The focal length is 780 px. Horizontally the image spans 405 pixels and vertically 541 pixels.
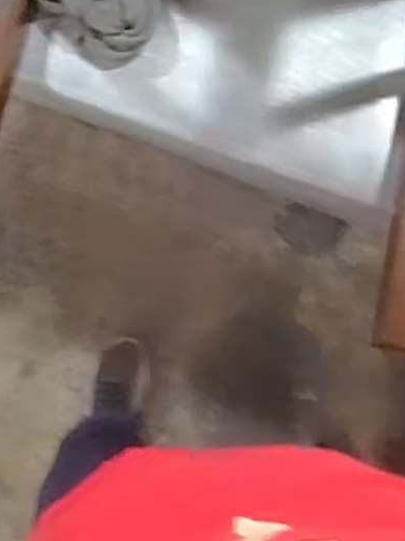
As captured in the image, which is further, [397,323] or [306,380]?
[306,380]

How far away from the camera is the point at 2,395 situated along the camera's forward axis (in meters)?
1.415

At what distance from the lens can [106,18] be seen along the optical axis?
2.300ft

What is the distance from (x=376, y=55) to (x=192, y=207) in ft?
2.397

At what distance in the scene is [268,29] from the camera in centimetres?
75.3

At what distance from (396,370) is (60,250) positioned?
2.072ft

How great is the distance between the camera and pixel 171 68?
75.8 centimetres

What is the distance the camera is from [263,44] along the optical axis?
75.4cm

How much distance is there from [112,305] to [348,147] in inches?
31.06

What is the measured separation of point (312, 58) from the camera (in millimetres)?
744

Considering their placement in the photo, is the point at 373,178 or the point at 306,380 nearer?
the point at 373,178

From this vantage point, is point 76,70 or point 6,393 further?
point 6,393

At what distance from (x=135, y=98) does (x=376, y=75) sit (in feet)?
0.772

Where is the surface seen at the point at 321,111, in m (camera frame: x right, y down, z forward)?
(0.115, -0.154, 0.746)

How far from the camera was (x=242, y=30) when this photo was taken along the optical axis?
0.755m

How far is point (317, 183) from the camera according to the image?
752 millimetres

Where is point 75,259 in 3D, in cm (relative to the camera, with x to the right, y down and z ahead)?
(-23.5, -2.2, 143.7)

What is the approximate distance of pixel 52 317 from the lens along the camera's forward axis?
56.25 inches

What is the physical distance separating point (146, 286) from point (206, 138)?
2.329 ft

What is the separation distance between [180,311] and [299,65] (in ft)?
2.499

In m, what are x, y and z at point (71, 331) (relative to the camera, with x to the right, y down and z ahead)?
(-0.237, 0.108, 1.429)
